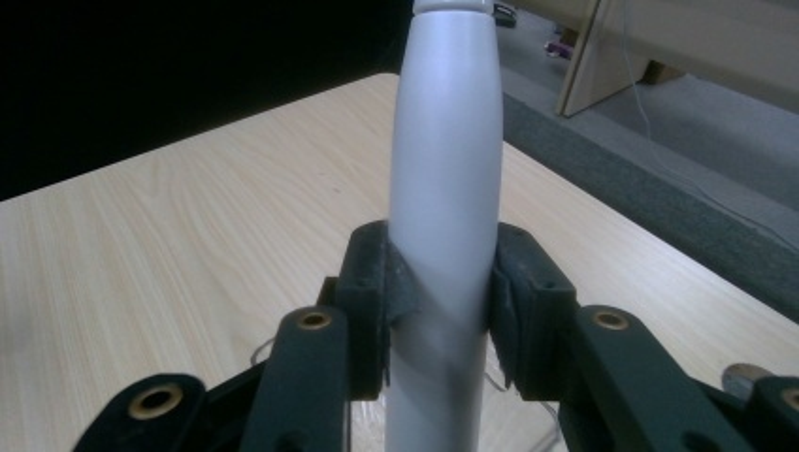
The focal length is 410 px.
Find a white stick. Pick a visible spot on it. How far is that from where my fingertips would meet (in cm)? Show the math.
Where the fingertips would meet: at (431, 249), depth ≈ 11.2 cm
White stick: at (447, 119), depth ≈ 7.9 cm
Ahead = object depth − fingertip depth = 7.9 − 11.2 = -3.3 cm
Right of the fingertips ≈ 0.1 cm
Down from the fingertips ≈ -2.7 cm
Straight-line distance = √(ahead² + right² + down²) = √((-3.3)² + 0.1² + (-2.7)²) = 4.3 cm
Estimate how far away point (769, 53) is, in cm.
100.4
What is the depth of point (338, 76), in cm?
74.7
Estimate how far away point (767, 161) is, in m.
1.436
